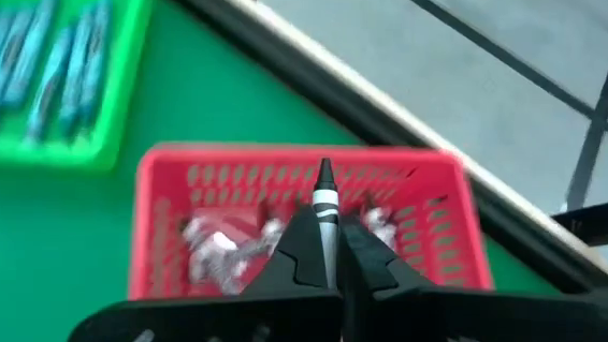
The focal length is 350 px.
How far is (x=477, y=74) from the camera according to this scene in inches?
50.35

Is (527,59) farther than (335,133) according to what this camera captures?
Yes

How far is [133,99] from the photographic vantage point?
0.688 feet

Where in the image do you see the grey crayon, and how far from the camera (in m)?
[323,213], 0.101 m

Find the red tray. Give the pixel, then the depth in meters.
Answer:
[254,198], 0.189 meters

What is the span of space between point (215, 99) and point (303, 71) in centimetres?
6.0

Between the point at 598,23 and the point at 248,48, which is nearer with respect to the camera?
the point at 248,48

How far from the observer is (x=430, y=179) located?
0.18 meters

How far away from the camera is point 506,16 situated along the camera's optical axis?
4.791ft

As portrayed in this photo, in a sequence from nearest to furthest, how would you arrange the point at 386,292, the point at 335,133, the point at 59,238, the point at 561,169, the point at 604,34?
the point at 386,292 < the point at 59,238 < the point at 335,133 < the point at 561,169 < the point at 604,34

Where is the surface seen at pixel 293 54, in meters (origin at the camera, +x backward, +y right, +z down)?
(-0.227, -0.007, -0.076)

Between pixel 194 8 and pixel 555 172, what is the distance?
1.32m

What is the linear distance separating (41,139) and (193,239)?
0.10 m

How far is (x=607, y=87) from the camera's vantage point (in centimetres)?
141.7

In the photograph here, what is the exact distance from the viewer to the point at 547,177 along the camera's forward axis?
1.17 meters

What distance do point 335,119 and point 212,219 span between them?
0.344ft

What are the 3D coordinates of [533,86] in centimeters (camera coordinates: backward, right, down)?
(-132.1, 85.6, -31.7)

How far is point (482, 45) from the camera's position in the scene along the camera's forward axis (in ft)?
4.49

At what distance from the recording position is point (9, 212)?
16.7 centimetres
